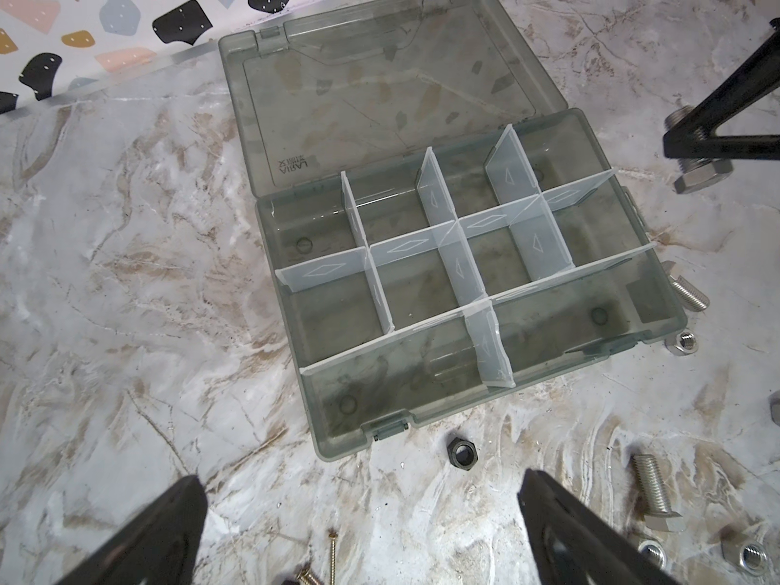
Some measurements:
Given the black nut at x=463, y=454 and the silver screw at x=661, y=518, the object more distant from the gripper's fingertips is the silver screw.
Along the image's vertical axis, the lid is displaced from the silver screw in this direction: up.
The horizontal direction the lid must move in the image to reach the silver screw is right.
